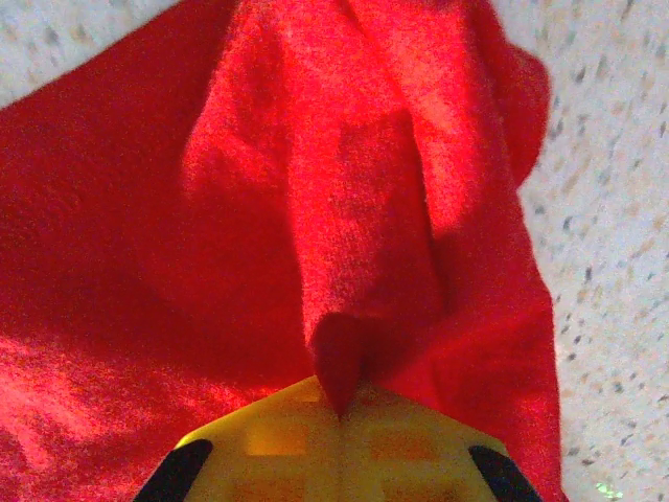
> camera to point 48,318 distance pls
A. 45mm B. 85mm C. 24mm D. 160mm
B
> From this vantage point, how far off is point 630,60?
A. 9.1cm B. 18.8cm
A
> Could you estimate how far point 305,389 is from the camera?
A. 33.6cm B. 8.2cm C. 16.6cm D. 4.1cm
B
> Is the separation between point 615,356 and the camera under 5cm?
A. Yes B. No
B
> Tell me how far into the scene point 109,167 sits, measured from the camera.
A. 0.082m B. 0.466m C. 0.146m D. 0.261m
A
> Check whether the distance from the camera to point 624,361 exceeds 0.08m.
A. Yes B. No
A
